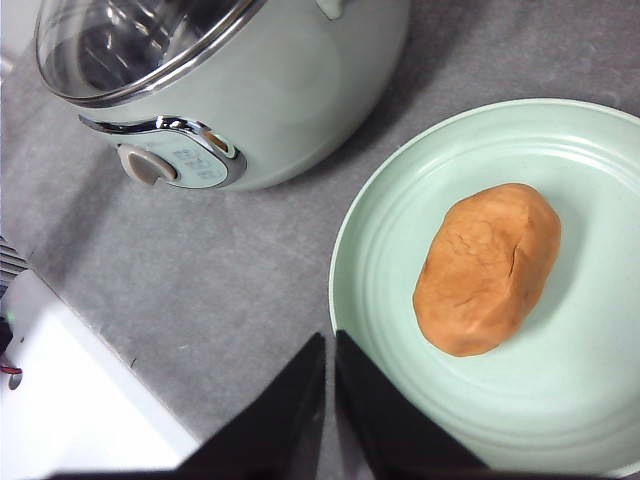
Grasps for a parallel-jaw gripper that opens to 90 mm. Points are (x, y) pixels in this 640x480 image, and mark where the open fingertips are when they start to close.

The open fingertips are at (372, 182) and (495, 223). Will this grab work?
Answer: No

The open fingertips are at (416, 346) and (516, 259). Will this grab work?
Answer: No

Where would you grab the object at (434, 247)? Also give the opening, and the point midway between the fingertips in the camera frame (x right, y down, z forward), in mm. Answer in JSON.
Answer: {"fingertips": [[423, 252], [562, 299]], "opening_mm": 72, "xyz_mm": [82, 18, 234]}

